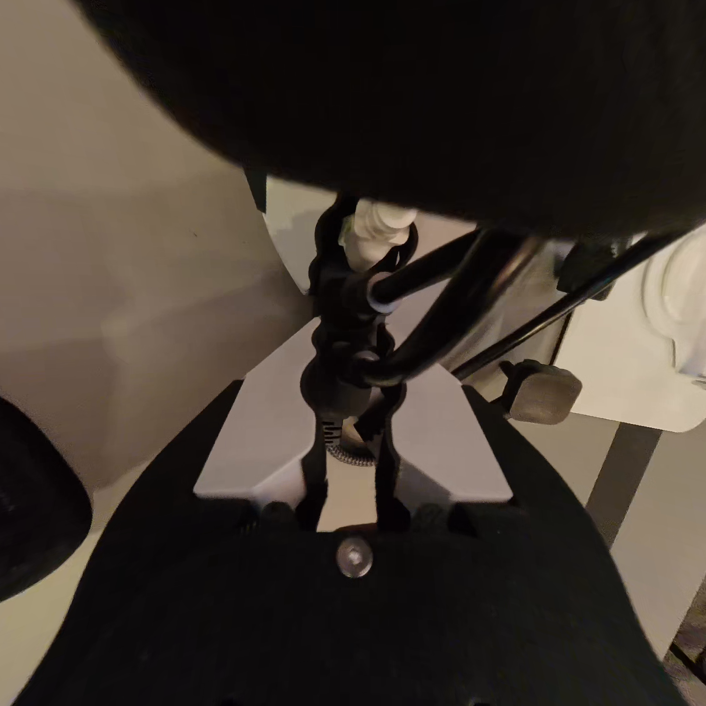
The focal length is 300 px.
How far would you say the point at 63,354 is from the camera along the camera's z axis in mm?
157

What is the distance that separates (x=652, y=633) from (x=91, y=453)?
53.5 cm

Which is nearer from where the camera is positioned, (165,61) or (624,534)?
(165,61)

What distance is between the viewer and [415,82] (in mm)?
25

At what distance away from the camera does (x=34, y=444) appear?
0.514 feet

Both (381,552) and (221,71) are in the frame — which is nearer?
(221,71)

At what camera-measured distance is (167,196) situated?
150 mm

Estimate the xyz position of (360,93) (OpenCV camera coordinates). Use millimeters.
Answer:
(1, -22, 25)

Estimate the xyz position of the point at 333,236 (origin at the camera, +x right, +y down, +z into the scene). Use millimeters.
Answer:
(-10, -57, 145)

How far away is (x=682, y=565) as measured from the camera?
0.956 feet

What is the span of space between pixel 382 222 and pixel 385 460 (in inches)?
3.06

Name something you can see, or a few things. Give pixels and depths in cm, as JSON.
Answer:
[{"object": "black plug", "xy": [336, 393], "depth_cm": 13.3}, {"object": "white strip", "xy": [630, 363], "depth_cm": 22.1}]

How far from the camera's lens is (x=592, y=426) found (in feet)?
0.765

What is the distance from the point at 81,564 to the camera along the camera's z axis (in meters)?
0.184

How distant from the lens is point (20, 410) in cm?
15.9

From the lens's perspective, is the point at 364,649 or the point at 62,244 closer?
the point at 364,649

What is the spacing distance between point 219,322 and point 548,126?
170 mm
